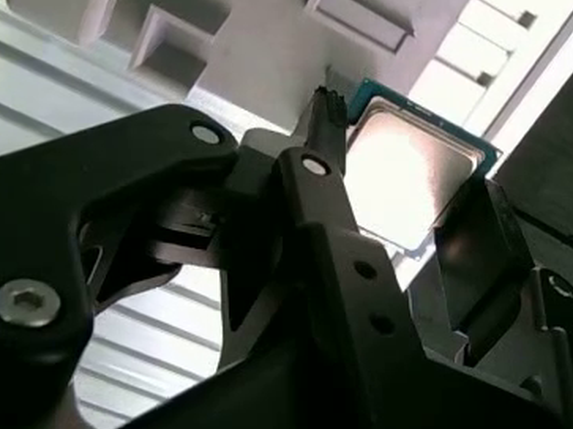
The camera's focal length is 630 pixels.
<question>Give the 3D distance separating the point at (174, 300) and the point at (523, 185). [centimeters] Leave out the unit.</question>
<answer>107.0</answer>
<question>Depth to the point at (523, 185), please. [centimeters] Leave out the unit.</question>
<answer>134.3</answer>
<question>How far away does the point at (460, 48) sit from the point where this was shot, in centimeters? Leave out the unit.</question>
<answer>34.1</answer>
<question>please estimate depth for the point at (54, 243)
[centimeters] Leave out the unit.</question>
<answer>7.8</answer>
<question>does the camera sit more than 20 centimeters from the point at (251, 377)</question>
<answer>no</answer>
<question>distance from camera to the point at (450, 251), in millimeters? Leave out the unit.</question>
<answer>149</answer>
